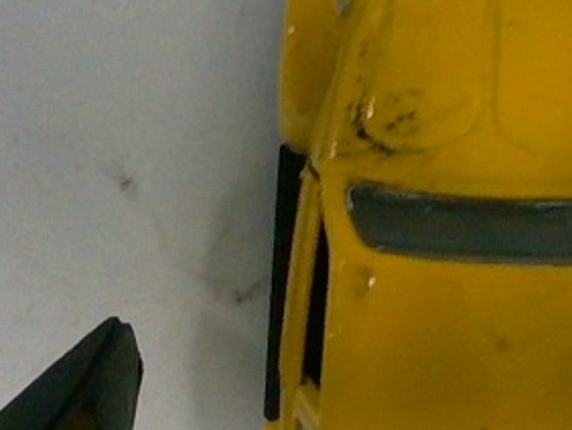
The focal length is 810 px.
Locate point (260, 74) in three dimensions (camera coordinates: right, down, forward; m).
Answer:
(-0.003, -0.020, 0.113)

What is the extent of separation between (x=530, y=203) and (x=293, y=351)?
3.3 cm

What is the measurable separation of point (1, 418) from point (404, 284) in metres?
0.042

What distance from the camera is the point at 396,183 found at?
8.9 cm

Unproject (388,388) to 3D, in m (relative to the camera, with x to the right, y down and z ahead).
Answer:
(0.011, 0.018, 0.085)

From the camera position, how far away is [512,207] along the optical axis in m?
0.088

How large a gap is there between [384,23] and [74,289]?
5.9 cm

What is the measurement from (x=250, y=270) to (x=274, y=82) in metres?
0.027

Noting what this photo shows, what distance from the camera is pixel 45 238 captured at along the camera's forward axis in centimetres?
11.7

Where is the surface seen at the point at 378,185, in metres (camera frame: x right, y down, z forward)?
(0.010, -0.003, 0.089)

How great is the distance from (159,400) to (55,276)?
0.91 inches

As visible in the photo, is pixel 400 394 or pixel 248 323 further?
pixel 248 323

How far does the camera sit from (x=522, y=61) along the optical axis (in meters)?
0.088

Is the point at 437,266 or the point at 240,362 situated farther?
the point at 240,362

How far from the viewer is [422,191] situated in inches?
3.49

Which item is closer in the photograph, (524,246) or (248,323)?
(524,246)

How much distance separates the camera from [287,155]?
0.363 ft

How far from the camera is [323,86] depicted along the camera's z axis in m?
0.096

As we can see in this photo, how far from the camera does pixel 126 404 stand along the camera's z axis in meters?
0.098

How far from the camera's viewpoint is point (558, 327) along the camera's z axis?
0.085 meters
